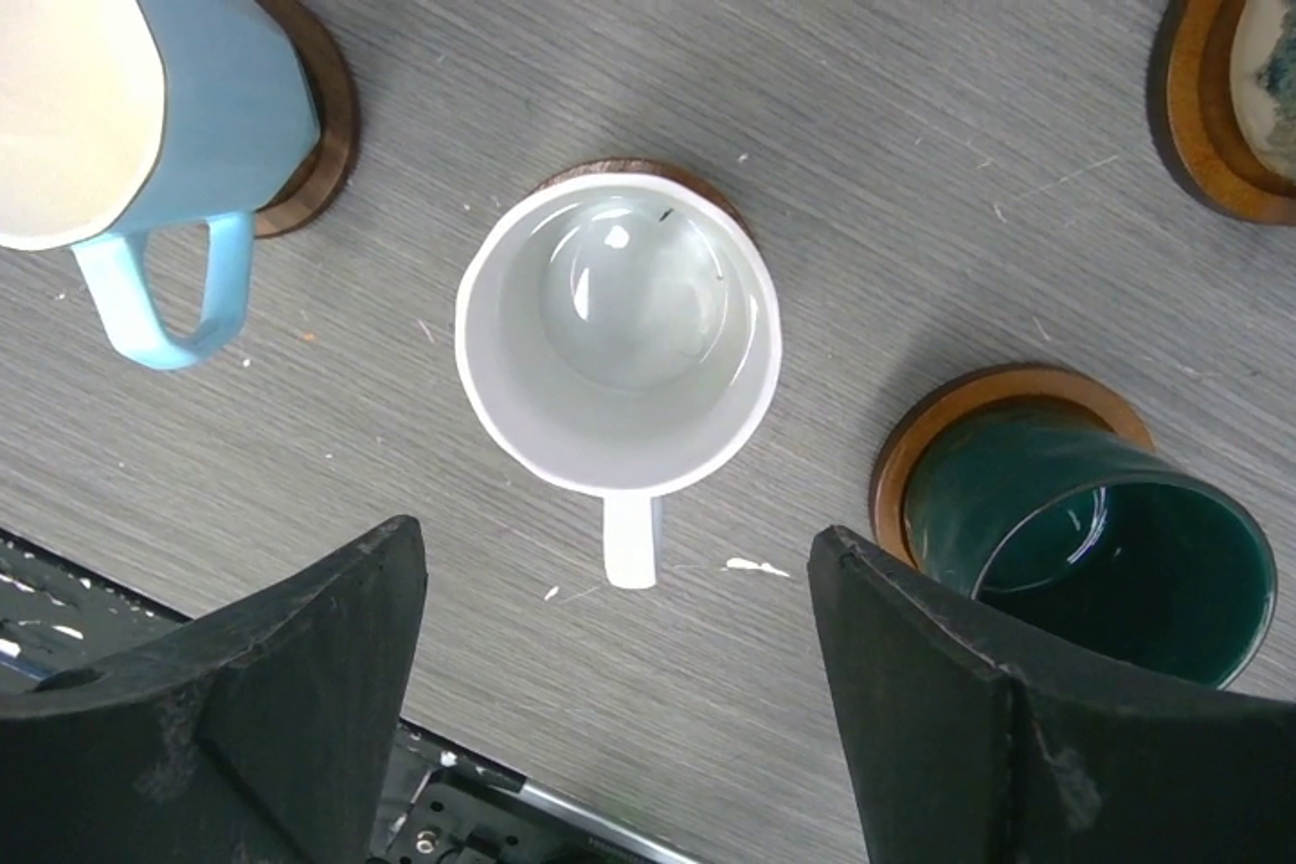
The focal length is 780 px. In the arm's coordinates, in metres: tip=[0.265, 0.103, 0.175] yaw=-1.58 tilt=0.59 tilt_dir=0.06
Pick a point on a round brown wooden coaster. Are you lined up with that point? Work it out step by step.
Round brown wooden coaster: pixel (1025, 382)
Spot straight below the gripper: (639, 375)
Error right in the picture ≈ 0.145 m
Error up in the picture ≈ -0.001 m
Picture right, in the arm's axes = (cos(yaw), sin(yaw)) = (cos(-1.58), sin(-1.58)) = (-0.009, -1.000)
Picture up, in the arm's axes = (-sin(yaw), cos(yaw)) = (1.000, -0.009)
Move = error right × picture right + error up × picture up = 0.145 × (-0.009, -1.000) + (-0.001) × (1.000, -0.009) = (-0.002, -0.145) m
Target = tip + move = (0.265, 0.103) + (-0.002, -0.145) = (0.263, -0.042) m
Length of the move = √((-0.002)² + (-0.145)²) = 0.145 m
Lined up (within 0.02 m)? 0.145 ≥ 0.02, so no
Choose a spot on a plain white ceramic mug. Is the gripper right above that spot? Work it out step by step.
Plain white ceramic mug: pixel (616, 305)
Spot straight below the gripper: (639, 375)
Error right in the picture ≈ -0.009 m
Error up in the picture ≈ 0.027 m
Picture right, in the arm's axes = (cos(yaw), sin(yaw)) = (cos(-1.58), sin(-1.58)) = (-0.009, -1.000)
Picture up, in the arm's axes = (-sin(yaw), cos(yaw)) = (1.000, -0.009)
Move = error right × picture right + error up × picture up = -0.009 × (-0.009, -1.000) + 0.027 × (1.000, -0.009) = (0.027, 0.009) m
Target = tip + move = (0.265, 0.103) + (0.027, 0.009) = (0.292, 0.112) m
Length of the move = √(0.027² + 0.009²) = 0.028 m
Lined up (within 0.02 m)? 0.028 ≥ 0.02, so no
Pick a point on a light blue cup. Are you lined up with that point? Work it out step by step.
Light blue cup: pixel (103, 121)
Spot straight below the gripper: (639, 375)
Error right in the picture ≈ -0.123 m
Error up in the picture ≈ 0.081 m
Picture right, in the arm's axes = (cos(yaw), sin(yaw)) = (cos(-1.58), sin(-1.58)) = (-0.009, -1.000)
Picture up, in the arm's axes = (-sin(yaw), cos(yaw)) = (1.000, -0.009)
Move = error right × picture right + error up × picture up = -0.123 × (-0.009, -1.000) + 0.081 × (1.000, -0.009) = (0.082, 0.122) m
Target = tip + move = (0.265, 0.103) + (0.082, 0.122) = (0.347, 0.225) m
Length of the move = √(0.082² + 0.122²) = 0.147 m
Lined up (within 0.02 m)? 0.147 ≥ 0.02, so no
